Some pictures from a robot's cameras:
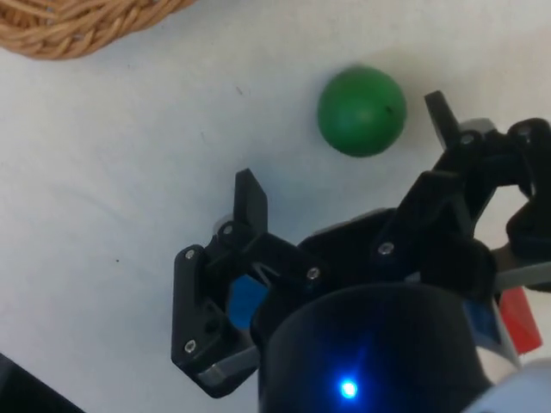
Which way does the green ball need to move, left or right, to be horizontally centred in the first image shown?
left
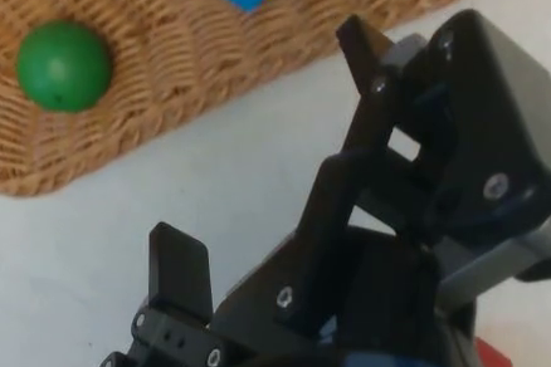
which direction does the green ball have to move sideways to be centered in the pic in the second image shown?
right
